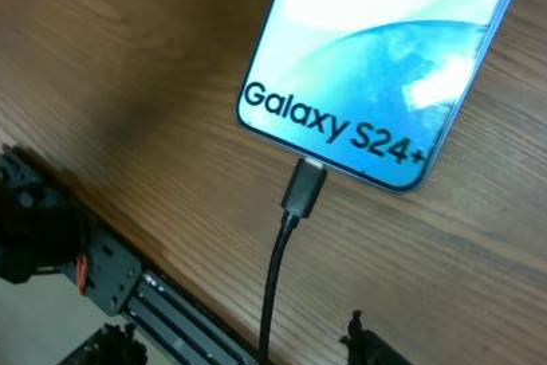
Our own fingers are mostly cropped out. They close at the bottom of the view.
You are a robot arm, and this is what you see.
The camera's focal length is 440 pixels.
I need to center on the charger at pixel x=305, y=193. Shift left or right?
Right

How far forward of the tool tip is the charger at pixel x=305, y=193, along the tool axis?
7.7 cm

